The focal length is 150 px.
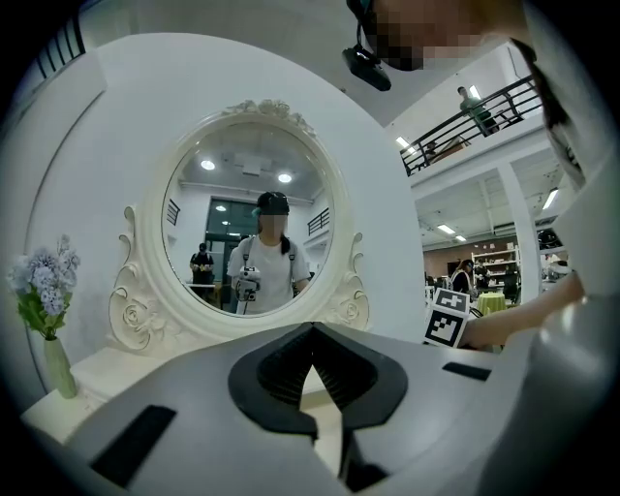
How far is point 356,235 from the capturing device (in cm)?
42.0

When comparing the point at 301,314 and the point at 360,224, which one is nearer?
the point at 301,314

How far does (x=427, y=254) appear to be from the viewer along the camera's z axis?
214.63 inches

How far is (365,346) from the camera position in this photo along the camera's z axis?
66 millimetres

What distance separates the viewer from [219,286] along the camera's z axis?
11.60 inches

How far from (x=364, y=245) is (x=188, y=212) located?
0.506 m

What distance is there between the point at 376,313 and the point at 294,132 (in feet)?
2.217

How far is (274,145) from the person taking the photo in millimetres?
407

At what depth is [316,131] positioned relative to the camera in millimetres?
442

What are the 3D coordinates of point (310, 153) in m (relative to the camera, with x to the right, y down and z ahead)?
(0.002, -0.328, 0.443)

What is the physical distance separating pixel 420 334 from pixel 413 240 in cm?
52.0

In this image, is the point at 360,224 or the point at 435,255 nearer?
the point at 360,224

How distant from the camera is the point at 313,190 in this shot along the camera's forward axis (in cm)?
44.5

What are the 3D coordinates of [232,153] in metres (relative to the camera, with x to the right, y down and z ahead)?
(-0.228, -0.283, 0.352)

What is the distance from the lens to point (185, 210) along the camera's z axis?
0.935 feet

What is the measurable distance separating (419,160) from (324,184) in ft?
11.263
